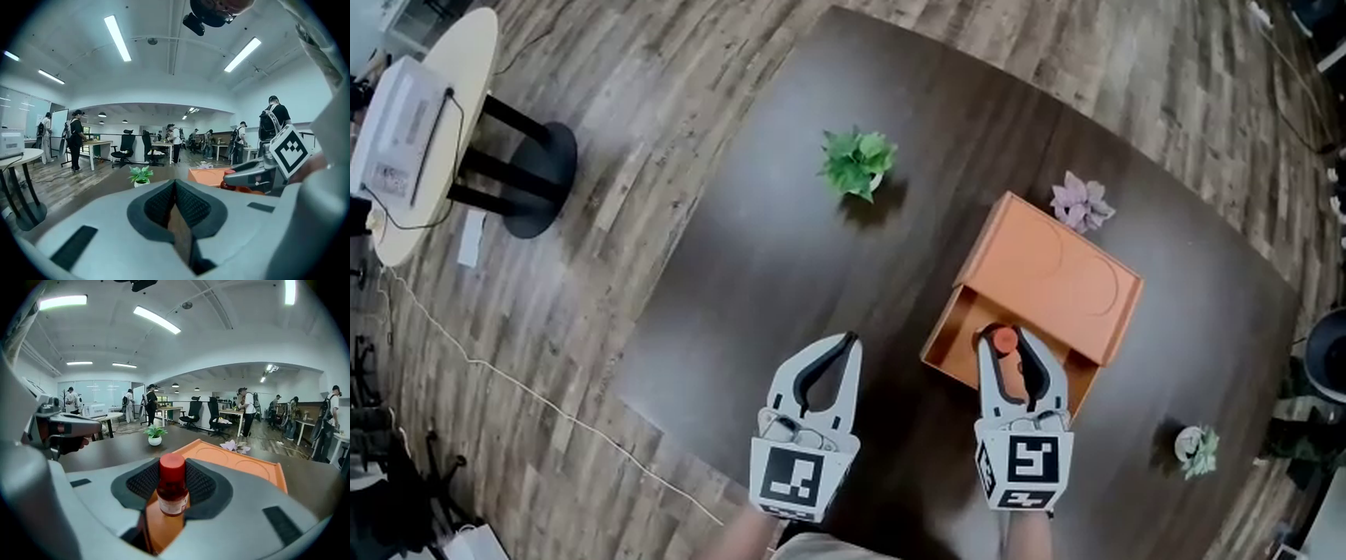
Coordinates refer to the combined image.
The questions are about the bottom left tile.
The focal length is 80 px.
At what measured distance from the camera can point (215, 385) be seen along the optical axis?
4.89 meters

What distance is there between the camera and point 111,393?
13.207 ft

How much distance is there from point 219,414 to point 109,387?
18.574ft

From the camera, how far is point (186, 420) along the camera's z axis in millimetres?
2480

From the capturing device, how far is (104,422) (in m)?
3.26

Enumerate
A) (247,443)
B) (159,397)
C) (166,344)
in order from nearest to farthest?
1. (247,443)
2. (166,344)
3. (159,397)

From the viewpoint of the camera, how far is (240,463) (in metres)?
0.15

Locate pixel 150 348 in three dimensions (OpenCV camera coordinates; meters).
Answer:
(-1.123, -3.340, 3.157)

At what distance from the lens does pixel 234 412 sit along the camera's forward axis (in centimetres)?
211.3

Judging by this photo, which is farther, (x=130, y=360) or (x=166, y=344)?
(x=130, y=360)

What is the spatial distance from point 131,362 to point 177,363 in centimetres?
304.2

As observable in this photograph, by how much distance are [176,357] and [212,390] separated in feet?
10.28

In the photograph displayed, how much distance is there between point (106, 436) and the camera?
79.81 inches

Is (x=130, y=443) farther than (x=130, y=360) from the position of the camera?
No

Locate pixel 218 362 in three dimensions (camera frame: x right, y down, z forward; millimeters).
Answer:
(1381, -1687, 2055)

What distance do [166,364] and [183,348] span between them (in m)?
1.20

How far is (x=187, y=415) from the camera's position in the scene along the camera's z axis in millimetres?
3181
